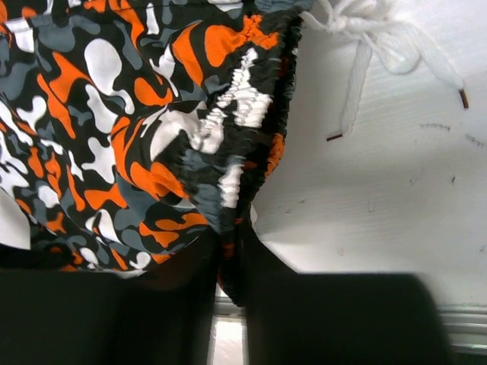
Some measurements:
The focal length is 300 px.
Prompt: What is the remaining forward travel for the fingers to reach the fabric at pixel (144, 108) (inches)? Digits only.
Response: 4.0

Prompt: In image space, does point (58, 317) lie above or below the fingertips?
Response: below

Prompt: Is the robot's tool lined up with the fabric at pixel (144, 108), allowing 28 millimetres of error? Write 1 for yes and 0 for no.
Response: 0

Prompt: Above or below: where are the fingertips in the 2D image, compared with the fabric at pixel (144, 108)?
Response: below

